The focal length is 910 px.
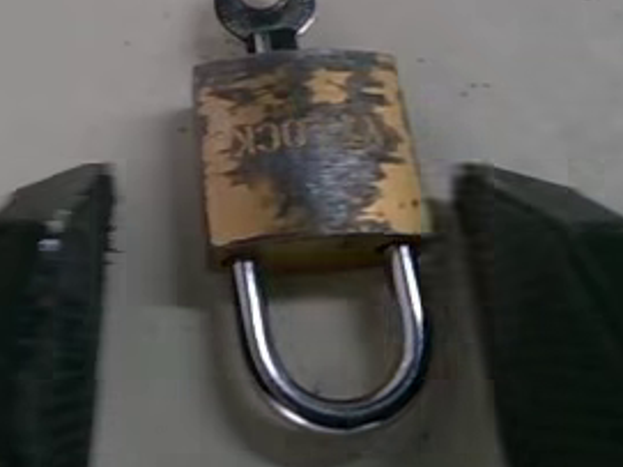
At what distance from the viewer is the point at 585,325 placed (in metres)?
0.076

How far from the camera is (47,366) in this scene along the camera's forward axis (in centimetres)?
7.2

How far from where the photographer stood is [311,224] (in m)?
0.095

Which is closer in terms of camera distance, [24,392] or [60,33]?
[24,392]

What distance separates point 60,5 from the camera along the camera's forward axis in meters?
0.115

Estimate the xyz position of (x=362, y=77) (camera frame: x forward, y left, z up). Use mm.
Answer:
(101, -5, 18)

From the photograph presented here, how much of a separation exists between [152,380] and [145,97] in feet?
0.115

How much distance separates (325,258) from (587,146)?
36 millimetres

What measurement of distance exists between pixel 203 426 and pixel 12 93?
4.8cm

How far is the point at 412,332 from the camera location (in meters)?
0.097

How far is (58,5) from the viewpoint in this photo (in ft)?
0.377

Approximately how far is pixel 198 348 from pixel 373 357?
0.019 m

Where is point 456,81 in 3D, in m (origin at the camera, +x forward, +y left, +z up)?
(0.114, -0.018, 0.019)

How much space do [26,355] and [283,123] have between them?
4.1 cm

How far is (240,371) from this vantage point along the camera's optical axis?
0.330 feet

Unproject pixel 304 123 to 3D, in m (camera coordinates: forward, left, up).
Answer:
(0.099, 0.001, 0.012)

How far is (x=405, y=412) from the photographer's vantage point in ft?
0.316

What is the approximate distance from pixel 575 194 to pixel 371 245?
21mm

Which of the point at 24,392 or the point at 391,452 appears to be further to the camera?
the point at 391,452

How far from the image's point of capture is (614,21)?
11.7 cm
